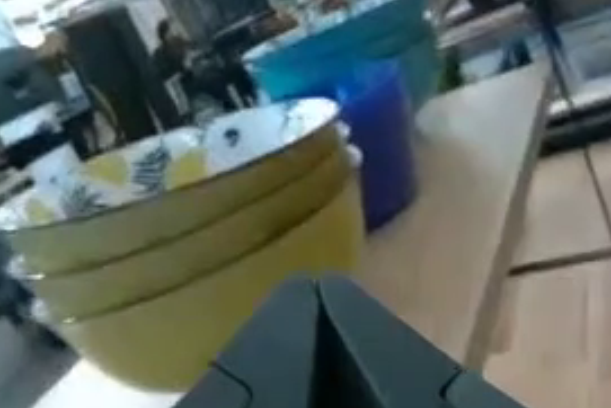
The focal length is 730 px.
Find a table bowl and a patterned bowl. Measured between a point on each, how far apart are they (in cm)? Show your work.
Table bowl: pixel (154, 341), depth ≈ 21.0 cm
Patterned bowl: pixel (158, 206), depth ≈ 19.6 cm
Gap in the image plane ≈ 3.9 cm
Depth gap = 21.0 - 19.6 = 1.4 cm
Total distance = √(gap in the image plane² + depth gap²) = √(3.9² + 1.4²) = 4.1 cm
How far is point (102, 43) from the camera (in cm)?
454.8
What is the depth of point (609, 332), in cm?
42.7
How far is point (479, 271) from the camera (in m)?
0.252
